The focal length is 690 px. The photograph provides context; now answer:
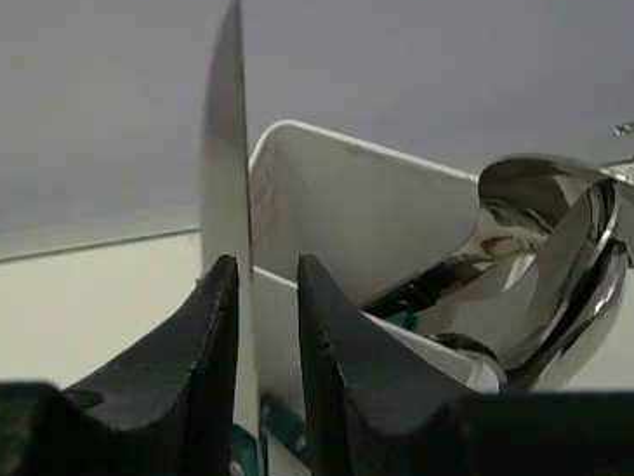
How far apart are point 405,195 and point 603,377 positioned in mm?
151

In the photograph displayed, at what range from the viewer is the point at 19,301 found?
370 millimetres

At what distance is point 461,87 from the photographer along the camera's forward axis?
38.7 cm

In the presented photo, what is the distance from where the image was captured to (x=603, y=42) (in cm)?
37.5

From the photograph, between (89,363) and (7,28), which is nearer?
(7,28)

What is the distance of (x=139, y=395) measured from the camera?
0.076 m

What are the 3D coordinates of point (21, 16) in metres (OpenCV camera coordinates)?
(-0.141, -0.106, 0.310)

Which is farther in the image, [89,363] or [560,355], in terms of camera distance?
[89,363]

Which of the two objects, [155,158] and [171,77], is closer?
[171,77]

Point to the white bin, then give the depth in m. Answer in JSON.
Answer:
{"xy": [348, 193], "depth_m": 0.244}

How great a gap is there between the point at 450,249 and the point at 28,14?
0.227 metres

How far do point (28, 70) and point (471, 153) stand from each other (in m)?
0.260

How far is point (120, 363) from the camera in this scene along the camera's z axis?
90mm

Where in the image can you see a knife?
(223,134)

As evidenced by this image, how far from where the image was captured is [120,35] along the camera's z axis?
12.88 inches

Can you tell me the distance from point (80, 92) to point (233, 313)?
27.3cm

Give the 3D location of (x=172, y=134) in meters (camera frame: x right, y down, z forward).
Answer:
(-0.082, -0.059, 0.381)

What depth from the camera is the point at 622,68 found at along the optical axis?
392mm

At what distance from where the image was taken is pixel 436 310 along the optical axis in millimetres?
216
